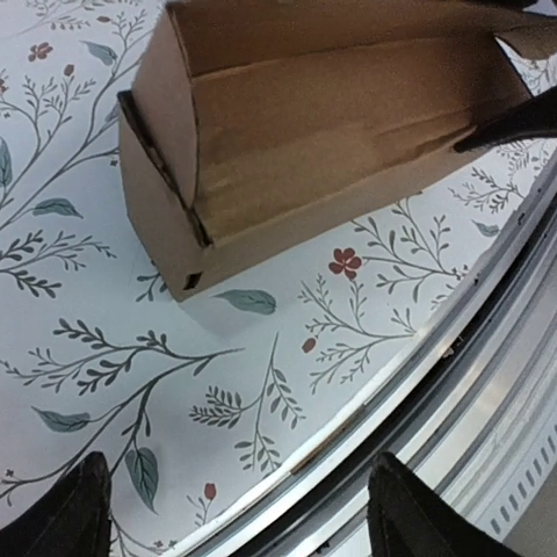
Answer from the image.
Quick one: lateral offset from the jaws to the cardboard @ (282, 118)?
Right: 0.4 inches.
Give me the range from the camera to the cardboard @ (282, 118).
About 3.9 inches.
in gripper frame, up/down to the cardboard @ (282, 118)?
Up: 3.2 inches.
